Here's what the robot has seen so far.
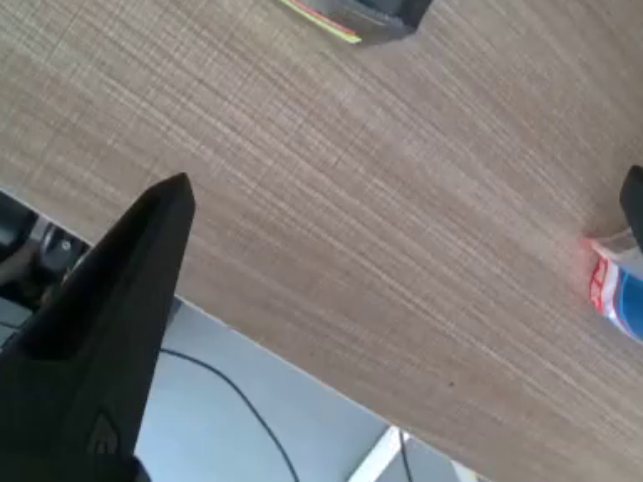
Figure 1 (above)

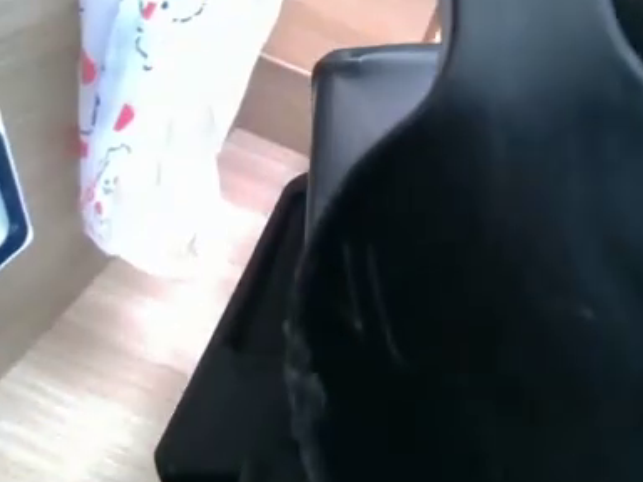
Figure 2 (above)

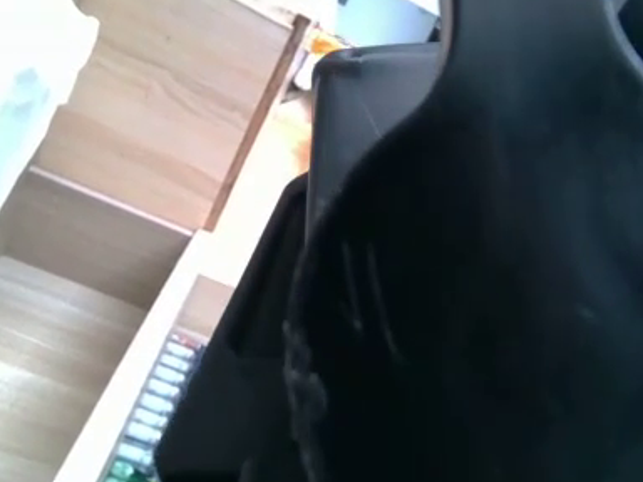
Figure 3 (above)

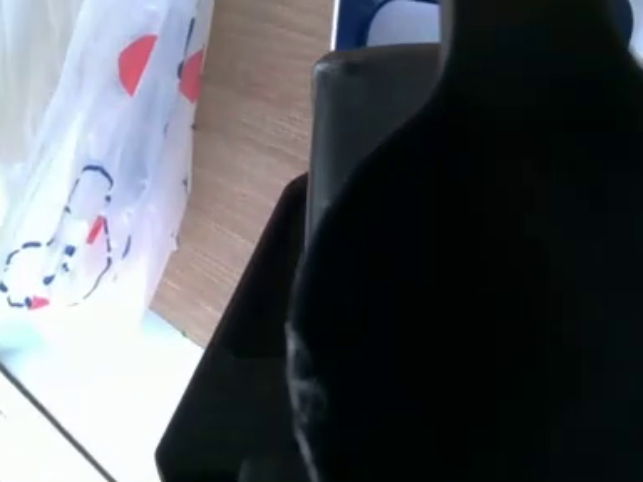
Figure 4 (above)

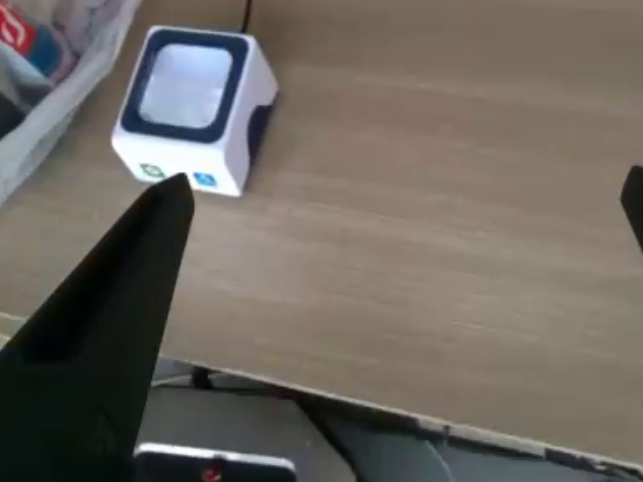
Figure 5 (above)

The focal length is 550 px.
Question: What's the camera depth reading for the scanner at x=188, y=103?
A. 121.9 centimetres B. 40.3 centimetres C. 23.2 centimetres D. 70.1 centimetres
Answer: B

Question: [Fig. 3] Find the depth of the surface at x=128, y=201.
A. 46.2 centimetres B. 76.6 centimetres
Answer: B

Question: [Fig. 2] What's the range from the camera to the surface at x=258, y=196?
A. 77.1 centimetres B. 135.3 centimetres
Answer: A

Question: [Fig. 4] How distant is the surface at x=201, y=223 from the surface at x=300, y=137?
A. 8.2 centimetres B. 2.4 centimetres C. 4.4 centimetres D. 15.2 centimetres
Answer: A

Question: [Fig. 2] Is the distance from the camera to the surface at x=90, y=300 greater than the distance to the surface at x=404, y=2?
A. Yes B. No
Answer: B

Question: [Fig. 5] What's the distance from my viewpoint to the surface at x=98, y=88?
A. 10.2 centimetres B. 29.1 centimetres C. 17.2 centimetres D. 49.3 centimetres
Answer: D

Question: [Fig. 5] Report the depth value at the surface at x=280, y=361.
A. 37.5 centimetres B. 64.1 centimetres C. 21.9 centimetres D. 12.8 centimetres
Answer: A

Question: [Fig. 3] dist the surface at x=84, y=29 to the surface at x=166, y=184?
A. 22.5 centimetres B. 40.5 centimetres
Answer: B

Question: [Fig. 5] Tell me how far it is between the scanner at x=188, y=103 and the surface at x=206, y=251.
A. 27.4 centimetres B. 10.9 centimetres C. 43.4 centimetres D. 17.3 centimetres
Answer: B

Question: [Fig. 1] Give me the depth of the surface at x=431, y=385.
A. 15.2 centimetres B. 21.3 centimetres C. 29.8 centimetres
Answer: C

